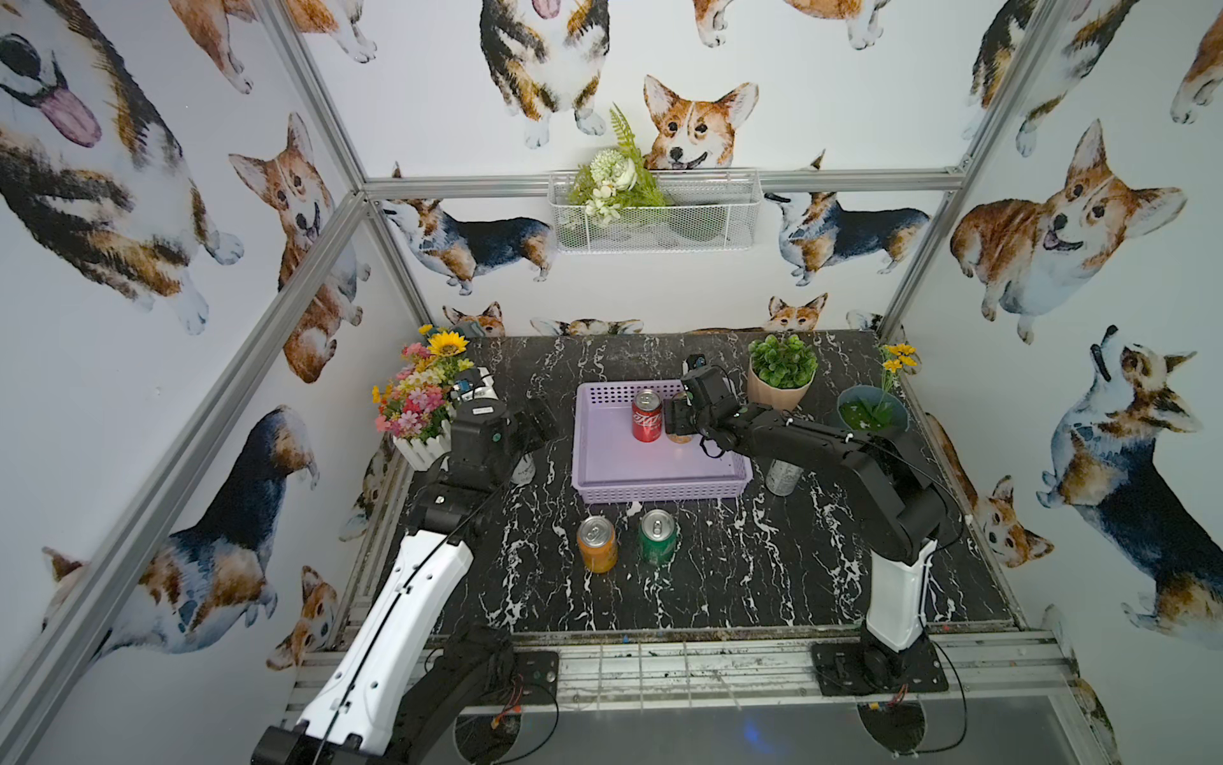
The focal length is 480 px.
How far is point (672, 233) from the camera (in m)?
0.981
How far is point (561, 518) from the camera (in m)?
0.927
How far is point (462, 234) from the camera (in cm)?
104.6
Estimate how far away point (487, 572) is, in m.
0.864
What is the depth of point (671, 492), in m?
0.918
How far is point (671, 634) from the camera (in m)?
0.811
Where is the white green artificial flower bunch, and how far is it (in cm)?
(600, 200), 81.1 cm
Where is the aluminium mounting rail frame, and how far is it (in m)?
(1023, 669), 0.769 m
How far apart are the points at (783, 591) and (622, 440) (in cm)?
42.6
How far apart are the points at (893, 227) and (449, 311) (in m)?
1.071
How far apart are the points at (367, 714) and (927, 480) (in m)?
0.590
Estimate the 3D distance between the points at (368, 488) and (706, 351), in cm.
81.8
